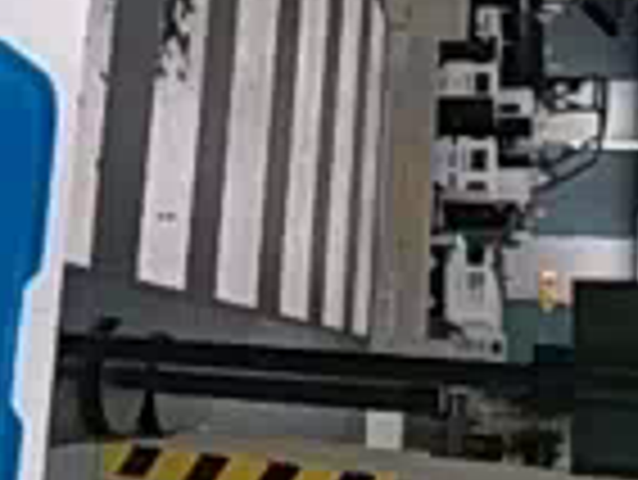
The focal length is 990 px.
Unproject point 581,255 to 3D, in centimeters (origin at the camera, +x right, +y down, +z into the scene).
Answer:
(214.0, 12.4, 841.8)

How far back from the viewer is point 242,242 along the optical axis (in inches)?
152.49

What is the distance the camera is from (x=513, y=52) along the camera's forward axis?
327.52 inches

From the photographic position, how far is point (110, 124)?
2.605 metres

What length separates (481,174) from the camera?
856.8 cm

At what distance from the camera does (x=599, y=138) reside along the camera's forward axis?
8291 mm

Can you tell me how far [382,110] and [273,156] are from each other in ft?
9.657

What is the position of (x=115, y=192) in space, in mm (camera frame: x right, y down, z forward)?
(-561, -131, 2651)

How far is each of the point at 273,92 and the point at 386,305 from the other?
11.148 feet

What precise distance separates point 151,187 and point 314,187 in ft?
7.096

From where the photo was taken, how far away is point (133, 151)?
2.778 meters

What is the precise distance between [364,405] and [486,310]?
681.9 cm

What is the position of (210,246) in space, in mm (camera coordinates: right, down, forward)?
(-394, 23, 3496)

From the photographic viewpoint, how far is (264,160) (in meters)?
4.115

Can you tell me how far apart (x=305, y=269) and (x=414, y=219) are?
9.505 feet

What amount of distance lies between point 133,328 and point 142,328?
0.060 meters

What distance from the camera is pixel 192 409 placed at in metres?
3.353

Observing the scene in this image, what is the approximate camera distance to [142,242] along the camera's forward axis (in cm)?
286.3
